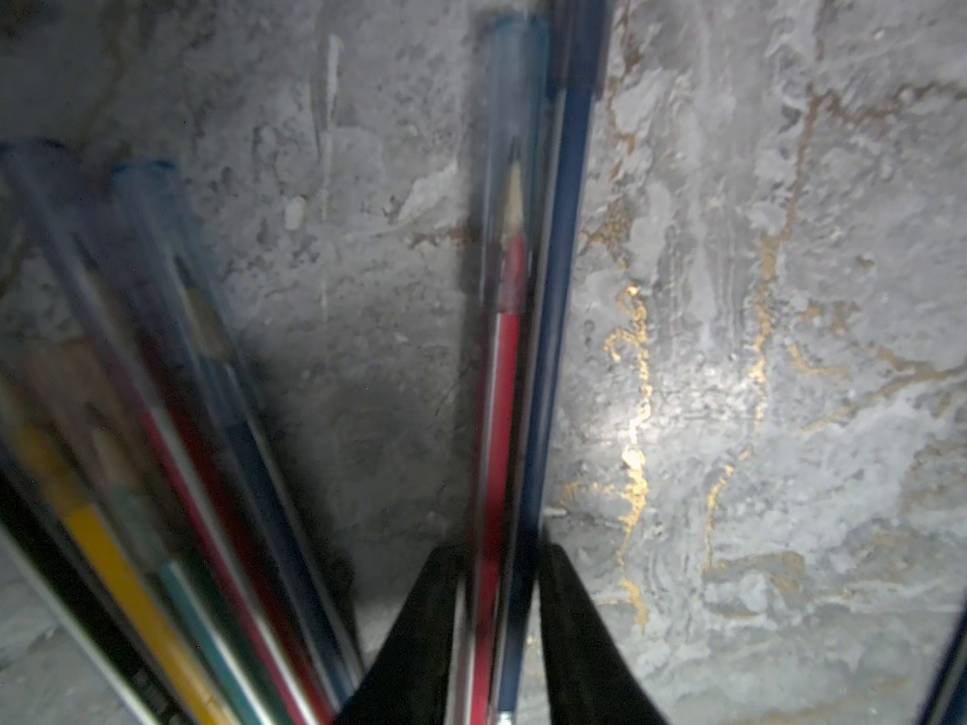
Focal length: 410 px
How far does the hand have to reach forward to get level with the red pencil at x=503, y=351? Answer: About 9 mm
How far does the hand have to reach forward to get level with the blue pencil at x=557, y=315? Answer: About 12 mm
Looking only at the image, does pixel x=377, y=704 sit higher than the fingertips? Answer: No
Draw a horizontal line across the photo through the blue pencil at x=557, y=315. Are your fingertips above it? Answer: No
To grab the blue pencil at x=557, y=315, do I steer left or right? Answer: Right
